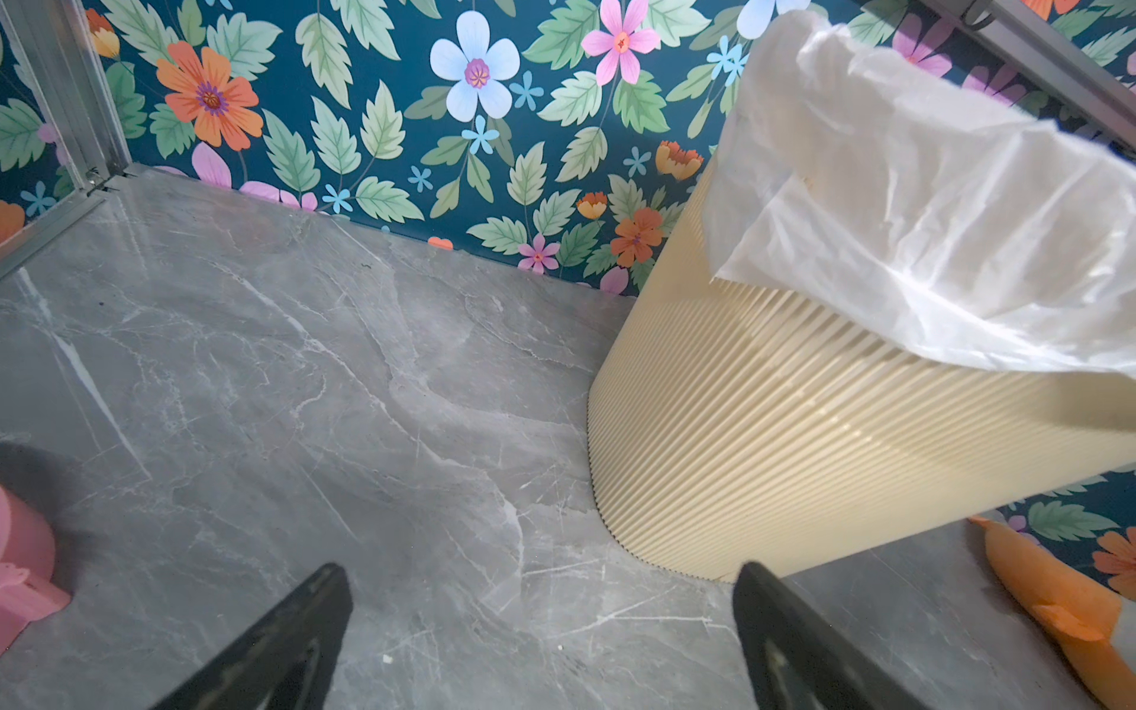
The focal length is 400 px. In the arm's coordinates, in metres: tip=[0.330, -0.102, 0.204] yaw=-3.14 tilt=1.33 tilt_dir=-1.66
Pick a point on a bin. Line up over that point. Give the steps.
Bin: pixel (787, 445)
Spot straight below the gripper: below the image
Error right in the image: about 0.139 m
Error up in the image: about 0.088 m
Image right, in the arm's axes = (cos(yaw), sin(yaw)) = (cos(-3.14), sin(-3.14)) = (-1.000, -0.002)
Image up, in the arm's axes = (-sin(yaw), cos(yaw)) = (0.002, -1.000)
Move = error right * image right + error up * image up = 0.139 * (-1.000, -0.002) + 0.088 * (0.002, -1.000) = (-0.139, -0.088) m
Goal = tip + move = (0.330, -0.102) + (-0.139, -0.088) = (0.191, -0.190) m
Length of the move = sqrt((-0.139)^2 + (-0.088)^2) = 0.165 m
Lined up before moving (within 0.02 m)? 0.165 >= 0.02, so no
